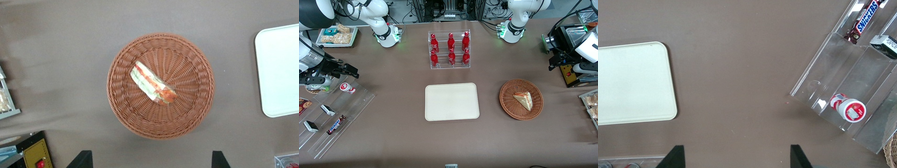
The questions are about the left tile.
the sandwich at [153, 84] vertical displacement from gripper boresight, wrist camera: 0.8 centimeters up
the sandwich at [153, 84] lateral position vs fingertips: 2.5 centimeters to the left
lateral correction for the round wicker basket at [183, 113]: 5.7 centimeters to the right
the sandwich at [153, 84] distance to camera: 50.0 centimeters
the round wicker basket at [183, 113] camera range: 60.2 centimeters
